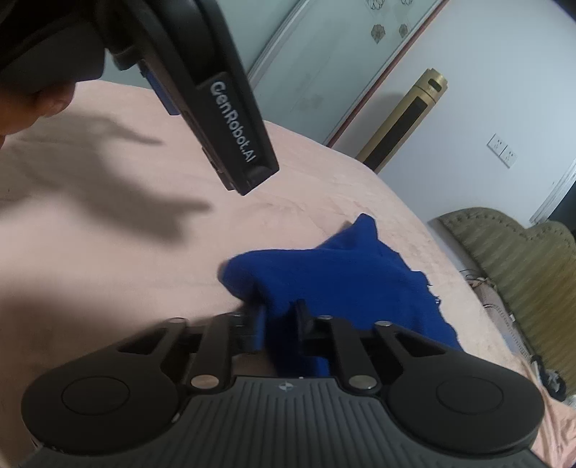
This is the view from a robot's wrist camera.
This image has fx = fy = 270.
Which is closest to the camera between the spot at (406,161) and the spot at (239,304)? The spot at (239,304)
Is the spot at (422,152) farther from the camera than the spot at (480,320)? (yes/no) Yes
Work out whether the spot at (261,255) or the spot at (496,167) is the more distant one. The spot at (496,167)
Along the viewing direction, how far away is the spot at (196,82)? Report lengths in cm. 6.1 centimeters
